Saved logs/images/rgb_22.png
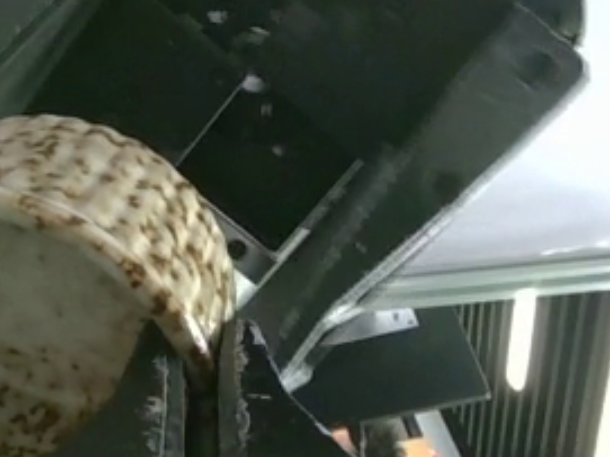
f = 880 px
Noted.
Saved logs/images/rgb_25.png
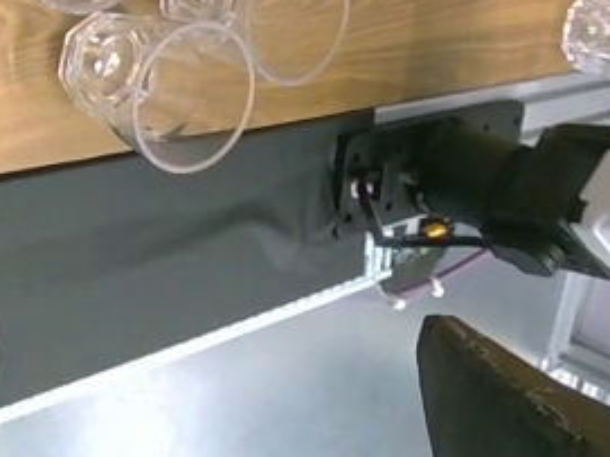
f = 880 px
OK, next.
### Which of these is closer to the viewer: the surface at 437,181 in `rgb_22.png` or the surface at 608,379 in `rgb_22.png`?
the surface at 437,181 in `rgb_22.png`

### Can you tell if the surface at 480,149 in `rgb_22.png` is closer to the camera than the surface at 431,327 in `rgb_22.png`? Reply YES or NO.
YES

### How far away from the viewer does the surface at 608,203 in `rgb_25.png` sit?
The depth is 50.7 cm.

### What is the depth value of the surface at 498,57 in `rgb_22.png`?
Somewhere near 20.2 cm.

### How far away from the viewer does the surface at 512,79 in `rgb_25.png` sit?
Roughly 67.4 cm from the viewpoint.

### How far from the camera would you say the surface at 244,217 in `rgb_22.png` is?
Somewhere near 22.5 cm.

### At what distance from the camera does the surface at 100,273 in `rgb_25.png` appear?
I'd estimate 44.3 cm.

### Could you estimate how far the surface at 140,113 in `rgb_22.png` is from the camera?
It's roughly 21.0 cm from the lens.

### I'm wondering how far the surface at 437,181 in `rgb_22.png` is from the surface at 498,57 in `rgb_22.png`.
~3.1 cm

